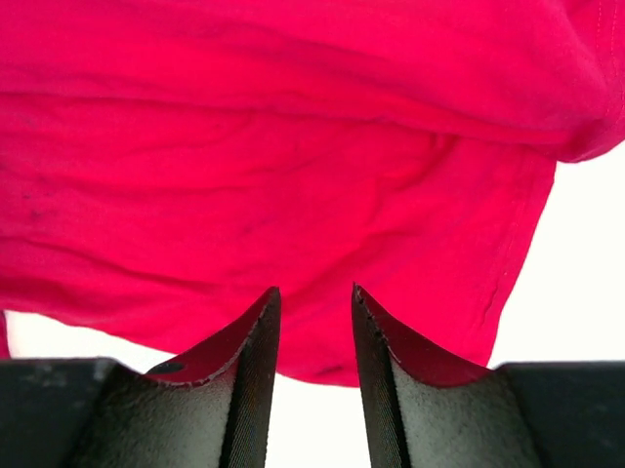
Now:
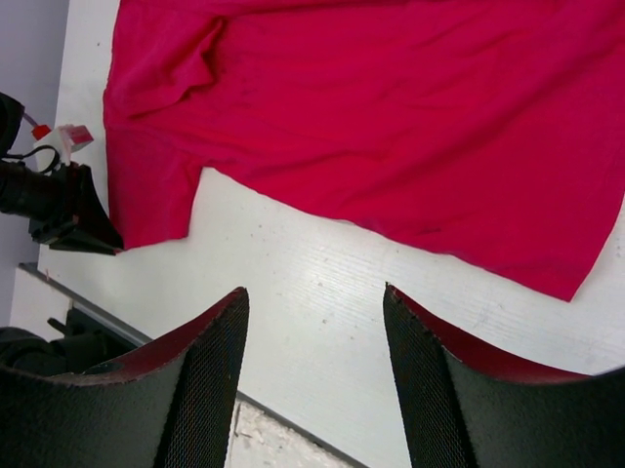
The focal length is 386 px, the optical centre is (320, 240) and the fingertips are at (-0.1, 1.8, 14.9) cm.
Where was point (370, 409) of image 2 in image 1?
out of view
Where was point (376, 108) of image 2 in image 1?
[237, 243]
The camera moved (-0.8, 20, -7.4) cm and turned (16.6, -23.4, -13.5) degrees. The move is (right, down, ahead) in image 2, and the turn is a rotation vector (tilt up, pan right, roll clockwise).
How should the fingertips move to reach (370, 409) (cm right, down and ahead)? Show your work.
Same point in image 1: out of view, so can't triangulate
Estimated depth ~ 34.6 cm
Right of the camera ~ 4.5 cm
Down from the camera ~ 15.3 cm
From the fingertips = (right, down, depth) - fingertips = (4.5, 15.3, 34.6) - (-0.1, 1.8, 14.9) = (4.6, 13.5, 19.7) cm
Between the fingers? no
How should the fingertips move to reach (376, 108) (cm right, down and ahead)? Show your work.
Same point in image 1: (237, 243)
Lens distortion: small
Without the rotation = (237, 243) rotated by (-16.6, 23.4, 13.5) degrees = (384, 357)
Shift in y = 357 - 108 = 249 px
Pixels from centre = 357 - 240 = 117 px
Depth = (focal length * move down - pixels from centre * move ahead) / shift = (386 * 20 - 117 * (-7.4)) / 249 = (7720 - (-865.8)) / 249 = 8585.8 / 249 = 34.5 cm
Right of the camera = (x - centre x) * depth / focal length = (376 - 320) * 34.5 / 386 = 5.0 cm
Down from the camera = (y - centre y) * depth / focal length = (108 - 240) * 34.5 / 386 = -11.8 cm
From the fingertips = (right, down, depth) - fingertips = (5.0, -11.8, 34.5) - (-0.1, 1.8, 14.9) = (5.1, -13.6, 19.6) cm
Between the fingers? no
